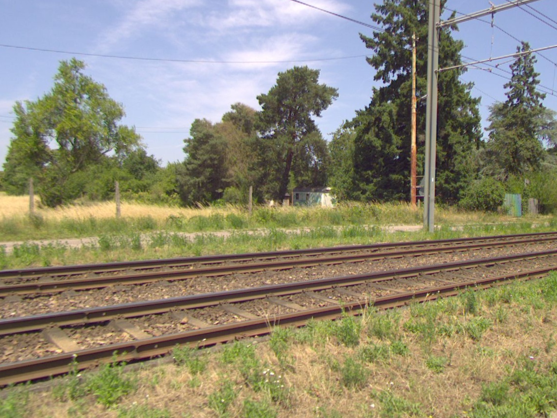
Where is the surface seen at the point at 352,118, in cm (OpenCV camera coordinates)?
(614, -716, 4004)

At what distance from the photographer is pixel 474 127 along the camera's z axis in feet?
135

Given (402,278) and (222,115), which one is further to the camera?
(222,115)

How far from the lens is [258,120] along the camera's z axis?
1934 inches

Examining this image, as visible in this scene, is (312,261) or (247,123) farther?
(247,123)

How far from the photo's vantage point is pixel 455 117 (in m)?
41.3

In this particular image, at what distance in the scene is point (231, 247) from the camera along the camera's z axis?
39.7ft

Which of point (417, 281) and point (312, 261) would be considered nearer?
point (417, 281)

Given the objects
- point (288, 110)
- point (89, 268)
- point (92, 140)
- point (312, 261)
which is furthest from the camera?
point (288, 110)

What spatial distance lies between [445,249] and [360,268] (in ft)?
14.7

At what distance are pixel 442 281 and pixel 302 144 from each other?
138 ft

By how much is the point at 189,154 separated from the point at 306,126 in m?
17.6

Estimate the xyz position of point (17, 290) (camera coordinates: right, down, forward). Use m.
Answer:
(-3.63, 1.10, 7.07)

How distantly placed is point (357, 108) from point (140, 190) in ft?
158

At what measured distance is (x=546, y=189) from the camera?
39.3 m

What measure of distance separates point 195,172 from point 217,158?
3150mm

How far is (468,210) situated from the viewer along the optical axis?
1387 inches

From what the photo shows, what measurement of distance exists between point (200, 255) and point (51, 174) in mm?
28462

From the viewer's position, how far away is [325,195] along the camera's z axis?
51.1m

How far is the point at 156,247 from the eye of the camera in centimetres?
1151

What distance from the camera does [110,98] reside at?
36268 millimetres

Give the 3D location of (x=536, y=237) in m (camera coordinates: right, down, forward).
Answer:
(10.32, 1.08, 18.97)

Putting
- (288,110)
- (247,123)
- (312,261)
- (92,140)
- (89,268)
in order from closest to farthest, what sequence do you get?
(89,268), (312,261), (92,140), (288,110), (247,123)
